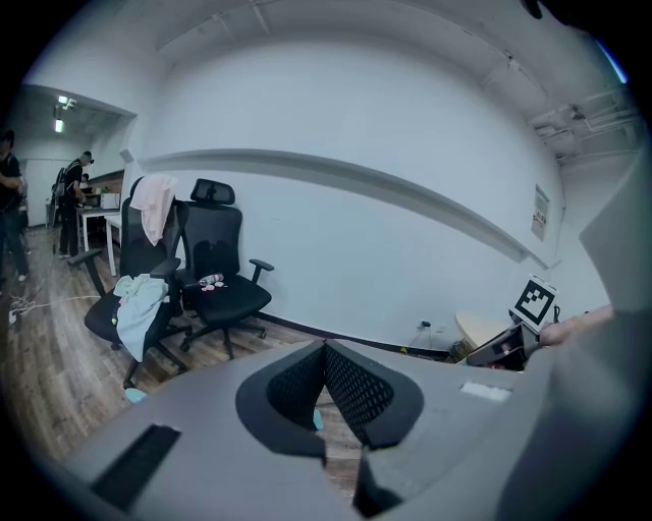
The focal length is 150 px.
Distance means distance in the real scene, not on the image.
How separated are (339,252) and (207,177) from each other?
146.5 centimetres

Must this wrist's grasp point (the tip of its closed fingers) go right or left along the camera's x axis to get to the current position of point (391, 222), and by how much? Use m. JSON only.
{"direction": "right", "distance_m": 0.524}

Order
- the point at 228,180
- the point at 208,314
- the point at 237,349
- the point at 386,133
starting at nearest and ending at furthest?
1. the point at 208,314
2. the point at 386,133
3. the point at 237,349
4. the point at 228,180

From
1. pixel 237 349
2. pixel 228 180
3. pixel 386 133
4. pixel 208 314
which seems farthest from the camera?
pixel 228 180

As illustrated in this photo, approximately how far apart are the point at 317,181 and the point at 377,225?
0.581 meters

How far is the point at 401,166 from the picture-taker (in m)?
0.903

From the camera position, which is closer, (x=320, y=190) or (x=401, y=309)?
(x=320, y=190)

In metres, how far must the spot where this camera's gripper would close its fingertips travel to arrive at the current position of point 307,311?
1.365

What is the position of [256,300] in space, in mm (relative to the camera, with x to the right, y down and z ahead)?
(-475, 270, 1007)

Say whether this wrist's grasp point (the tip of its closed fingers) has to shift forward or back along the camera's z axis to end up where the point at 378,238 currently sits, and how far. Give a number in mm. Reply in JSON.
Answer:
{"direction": "forward", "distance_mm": 1064}

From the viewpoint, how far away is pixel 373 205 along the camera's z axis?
1.117 meters

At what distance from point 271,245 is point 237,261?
0.333 metres

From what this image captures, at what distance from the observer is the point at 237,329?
48.26 inches

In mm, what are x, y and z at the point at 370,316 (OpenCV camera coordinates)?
(429, 512, 1352)

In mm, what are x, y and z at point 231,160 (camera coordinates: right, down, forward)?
(-833, -923, 1112)

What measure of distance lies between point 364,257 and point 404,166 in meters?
0.755

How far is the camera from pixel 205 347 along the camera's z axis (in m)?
0.920

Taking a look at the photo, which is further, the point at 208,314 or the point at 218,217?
the point at 218,217

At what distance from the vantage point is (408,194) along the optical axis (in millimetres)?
1068

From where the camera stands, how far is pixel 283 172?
1114 millimetres

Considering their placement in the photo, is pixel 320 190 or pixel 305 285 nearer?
pixel 320 190

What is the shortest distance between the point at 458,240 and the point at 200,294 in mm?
2077

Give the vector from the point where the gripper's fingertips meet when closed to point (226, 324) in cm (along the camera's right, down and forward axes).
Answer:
(-59.1, 31.8, 68.4)

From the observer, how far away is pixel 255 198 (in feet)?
3.889

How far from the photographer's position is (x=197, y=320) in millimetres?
1122

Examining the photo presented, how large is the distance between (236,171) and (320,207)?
830 mm

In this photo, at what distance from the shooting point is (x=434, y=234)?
111.7 cm
